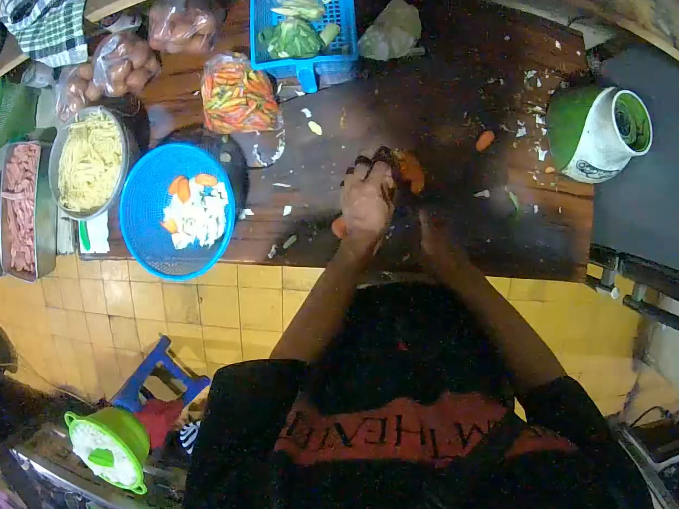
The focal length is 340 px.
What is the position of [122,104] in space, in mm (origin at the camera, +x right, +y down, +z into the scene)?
(-451, -334, 560)

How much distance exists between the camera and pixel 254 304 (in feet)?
4.69

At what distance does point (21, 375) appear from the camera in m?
1.53

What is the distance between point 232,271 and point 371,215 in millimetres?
1077

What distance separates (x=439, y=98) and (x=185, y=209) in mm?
519

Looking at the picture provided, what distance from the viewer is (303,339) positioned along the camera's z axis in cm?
40.1

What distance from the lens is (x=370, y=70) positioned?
1.799 ft

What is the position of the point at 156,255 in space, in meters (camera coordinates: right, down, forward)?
(-0.348, -0.005, 0.578)

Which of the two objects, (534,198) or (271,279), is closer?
(534,198)

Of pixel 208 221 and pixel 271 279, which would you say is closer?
pixel 208 221

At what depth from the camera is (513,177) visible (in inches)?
22.80

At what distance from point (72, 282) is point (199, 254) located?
4.847ft

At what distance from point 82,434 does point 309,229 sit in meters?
1.14

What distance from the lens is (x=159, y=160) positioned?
528 mm

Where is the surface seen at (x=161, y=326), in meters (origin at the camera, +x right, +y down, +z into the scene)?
(-0.864, 0.339, 1.455)

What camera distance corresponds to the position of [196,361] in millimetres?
1463

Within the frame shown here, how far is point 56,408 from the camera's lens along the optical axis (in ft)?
3.75

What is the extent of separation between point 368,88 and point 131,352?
1.67 meters

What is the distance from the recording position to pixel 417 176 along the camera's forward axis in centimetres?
57.8

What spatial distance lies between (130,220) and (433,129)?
0.56 meters
